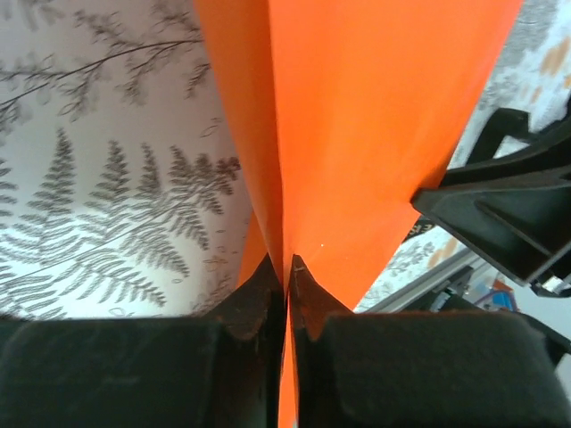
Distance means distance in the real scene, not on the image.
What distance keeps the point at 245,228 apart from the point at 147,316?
0.07m

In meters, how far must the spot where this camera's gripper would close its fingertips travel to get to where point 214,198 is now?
0.06

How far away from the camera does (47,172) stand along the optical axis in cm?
12.8

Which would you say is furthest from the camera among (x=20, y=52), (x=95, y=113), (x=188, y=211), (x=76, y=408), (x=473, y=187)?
(x=473, y=187)

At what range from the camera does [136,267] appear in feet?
0.55

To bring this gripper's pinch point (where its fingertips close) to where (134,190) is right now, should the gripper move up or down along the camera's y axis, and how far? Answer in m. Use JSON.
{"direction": "up", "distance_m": 0.029}

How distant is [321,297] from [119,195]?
102 millimetres

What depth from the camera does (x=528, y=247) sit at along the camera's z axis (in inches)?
8.24

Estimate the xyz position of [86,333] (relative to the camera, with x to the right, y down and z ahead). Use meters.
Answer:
(-0.019, 0.011, 0.033)

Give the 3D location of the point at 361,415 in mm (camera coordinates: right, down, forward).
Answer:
(6, 16, 28)

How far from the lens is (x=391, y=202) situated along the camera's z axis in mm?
210

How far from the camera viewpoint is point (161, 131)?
0.488ft

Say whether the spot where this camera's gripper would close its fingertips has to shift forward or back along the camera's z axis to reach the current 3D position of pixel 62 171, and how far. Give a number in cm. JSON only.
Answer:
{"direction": "back", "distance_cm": 1.9}

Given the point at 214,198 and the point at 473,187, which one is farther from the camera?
the point at 473,187

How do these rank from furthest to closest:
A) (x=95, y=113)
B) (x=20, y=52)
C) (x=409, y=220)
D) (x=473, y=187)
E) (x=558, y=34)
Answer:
1. (x=558, y=34)
2. (x=409, y=220)
3. (x=473, y=187)
4. (x=95, y=113)
5. (x=20, y=52)

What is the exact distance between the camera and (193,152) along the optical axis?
0.533 feet

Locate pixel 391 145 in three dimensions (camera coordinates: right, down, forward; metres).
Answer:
(0.058, -0.036, 0.184)

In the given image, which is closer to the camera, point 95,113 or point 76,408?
point 76,408

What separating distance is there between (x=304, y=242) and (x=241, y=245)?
0.05m

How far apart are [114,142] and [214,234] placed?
0.07 meters

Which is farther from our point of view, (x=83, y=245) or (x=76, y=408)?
(x=83, y=245)

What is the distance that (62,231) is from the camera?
5.51 inches

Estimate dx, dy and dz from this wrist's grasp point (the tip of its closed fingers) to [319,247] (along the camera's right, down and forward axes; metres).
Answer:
(0.019, -0.001, 0.040)

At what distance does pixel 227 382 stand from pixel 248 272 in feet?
0.54

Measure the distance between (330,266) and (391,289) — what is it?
205mm

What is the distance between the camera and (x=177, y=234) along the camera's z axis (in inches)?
6.93

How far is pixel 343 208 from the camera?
18.6cm
